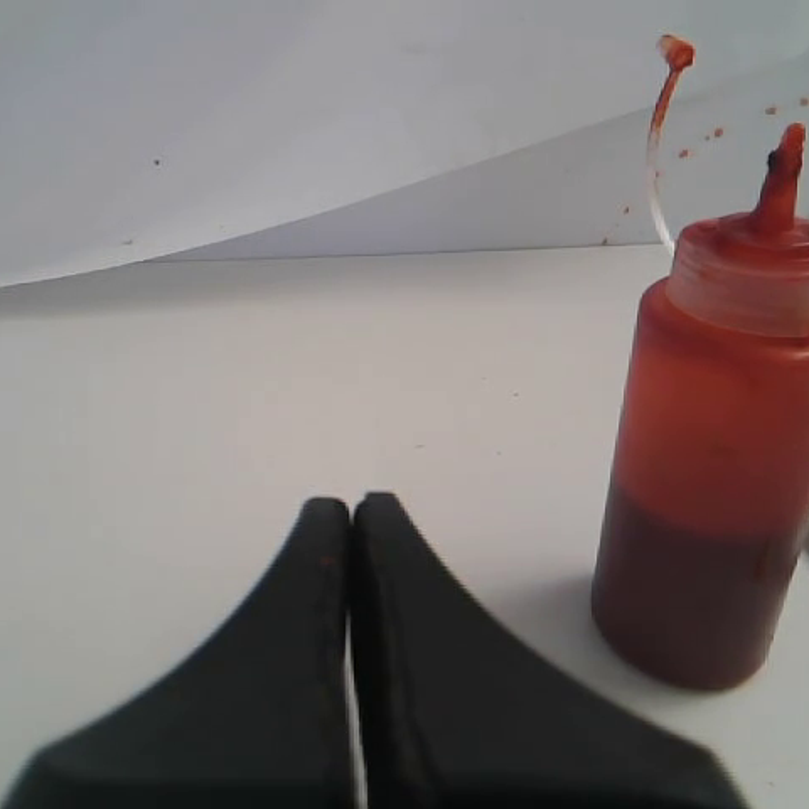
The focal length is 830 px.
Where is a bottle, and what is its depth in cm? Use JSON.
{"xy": [752, 341], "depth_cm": 23.2}
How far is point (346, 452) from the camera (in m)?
0.44
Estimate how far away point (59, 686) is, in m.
0.32
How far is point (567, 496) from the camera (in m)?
0.40
